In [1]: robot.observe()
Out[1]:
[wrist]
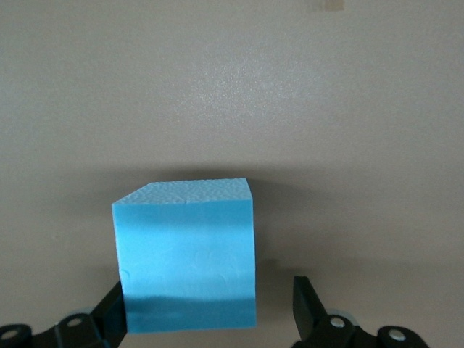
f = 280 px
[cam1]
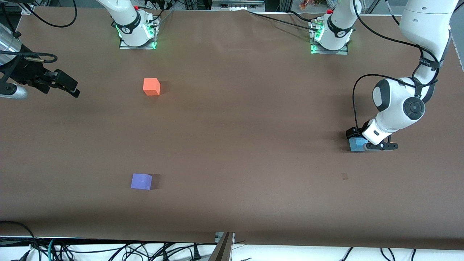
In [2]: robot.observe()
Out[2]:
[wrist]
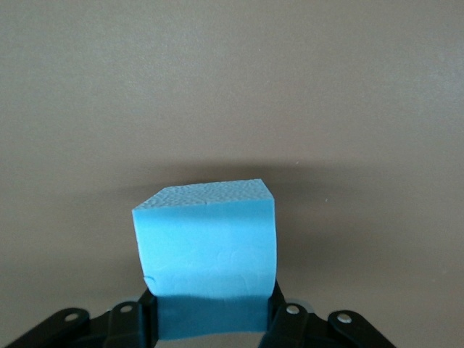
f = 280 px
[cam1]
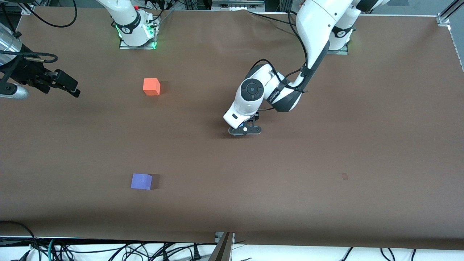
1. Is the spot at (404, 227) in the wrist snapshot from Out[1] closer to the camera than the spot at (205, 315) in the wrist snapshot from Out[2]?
no
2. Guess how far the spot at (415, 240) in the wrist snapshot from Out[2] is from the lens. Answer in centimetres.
about 21.4 cm
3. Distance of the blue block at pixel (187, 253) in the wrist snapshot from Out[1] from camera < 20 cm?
yes
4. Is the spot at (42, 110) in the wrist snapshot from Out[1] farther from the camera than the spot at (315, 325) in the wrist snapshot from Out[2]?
yes
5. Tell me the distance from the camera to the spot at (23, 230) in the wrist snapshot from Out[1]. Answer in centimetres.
about 16.4 cm
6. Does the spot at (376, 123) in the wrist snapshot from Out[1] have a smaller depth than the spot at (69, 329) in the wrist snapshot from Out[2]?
no
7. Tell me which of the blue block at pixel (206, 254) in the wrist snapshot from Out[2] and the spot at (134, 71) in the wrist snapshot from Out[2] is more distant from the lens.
the spot at (134, 71) in the wrist snapshot from Out[2]
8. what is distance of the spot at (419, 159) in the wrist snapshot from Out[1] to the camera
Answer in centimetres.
about 15.9 cm
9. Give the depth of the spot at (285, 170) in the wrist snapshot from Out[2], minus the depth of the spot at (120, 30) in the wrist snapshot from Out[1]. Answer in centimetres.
5.0 cm
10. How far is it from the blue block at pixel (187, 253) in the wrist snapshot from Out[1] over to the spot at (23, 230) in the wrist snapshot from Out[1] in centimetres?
about 11.6 cm
